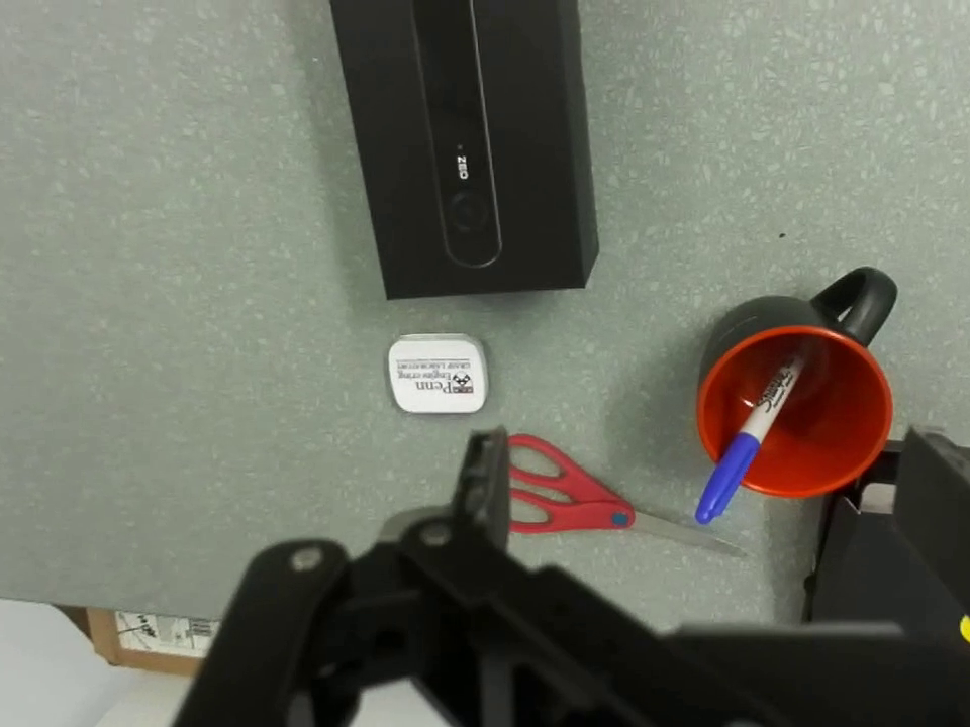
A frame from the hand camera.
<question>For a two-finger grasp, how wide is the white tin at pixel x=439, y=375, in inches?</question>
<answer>Approximately 2.5 inches</answer>
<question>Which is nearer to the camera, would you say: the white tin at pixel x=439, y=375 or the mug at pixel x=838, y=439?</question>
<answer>The mug</answer>
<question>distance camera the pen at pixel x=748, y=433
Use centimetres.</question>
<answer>Approximately 36.5 centimetres</answer>
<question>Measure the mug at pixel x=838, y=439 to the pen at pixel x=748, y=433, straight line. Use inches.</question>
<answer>Approximately 2.1 inches</answer>
